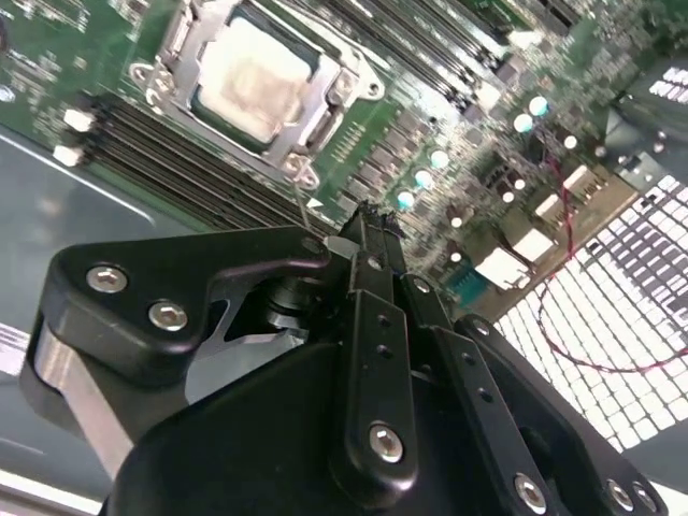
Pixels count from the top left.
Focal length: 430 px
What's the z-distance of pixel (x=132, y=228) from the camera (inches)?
8.8 in
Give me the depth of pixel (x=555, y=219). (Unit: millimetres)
212 mm
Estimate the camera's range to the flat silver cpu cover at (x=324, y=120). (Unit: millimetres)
201 mm
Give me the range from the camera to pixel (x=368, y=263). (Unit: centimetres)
11.9 cm
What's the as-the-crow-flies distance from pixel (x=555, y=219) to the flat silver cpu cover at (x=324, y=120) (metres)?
0.124 m
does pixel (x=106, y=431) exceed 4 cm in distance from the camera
Yes
